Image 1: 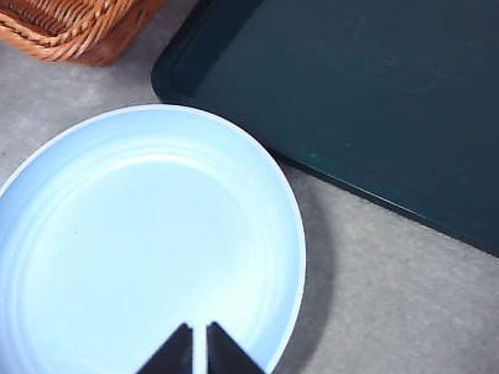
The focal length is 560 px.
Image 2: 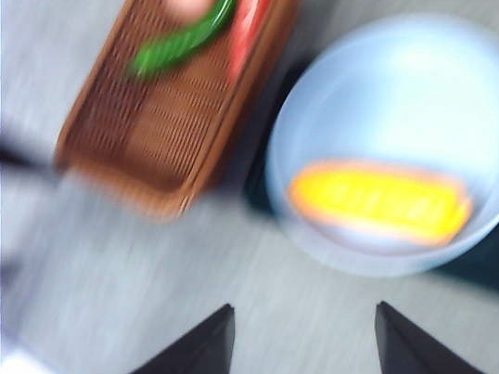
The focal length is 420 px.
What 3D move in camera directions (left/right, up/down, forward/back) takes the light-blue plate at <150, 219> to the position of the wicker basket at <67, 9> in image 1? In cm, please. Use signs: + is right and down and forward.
(-6.7, -15.2, 7.5)
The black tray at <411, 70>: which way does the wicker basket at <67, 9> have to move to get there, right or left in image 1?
right
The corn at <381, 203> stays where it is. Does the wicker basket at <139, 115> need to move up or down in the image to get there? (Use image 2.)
down
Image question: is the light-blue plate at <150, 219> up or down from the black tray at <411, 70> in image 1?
down
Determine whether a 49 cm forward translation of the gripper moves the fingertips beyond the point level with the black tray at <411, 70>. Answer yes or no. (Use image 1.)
yes
